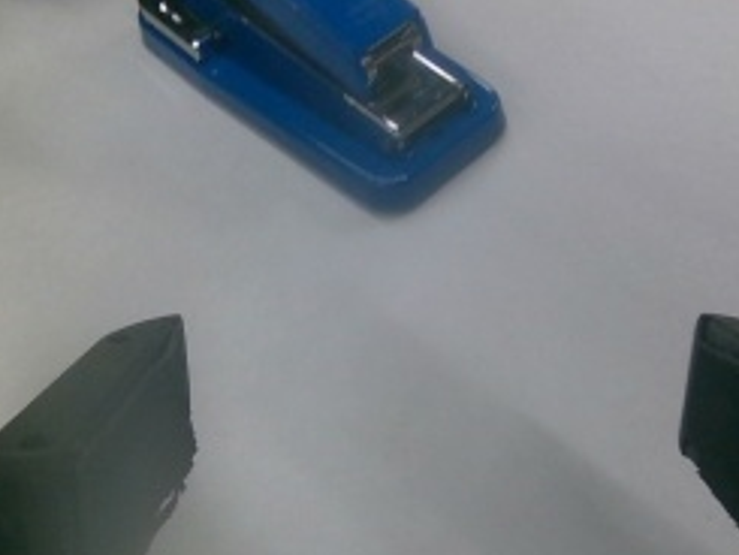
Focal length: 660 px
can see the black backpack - False
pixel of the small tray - Not in frame
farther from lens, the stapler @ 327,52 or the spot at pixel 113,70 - The spot at pixel 113,70
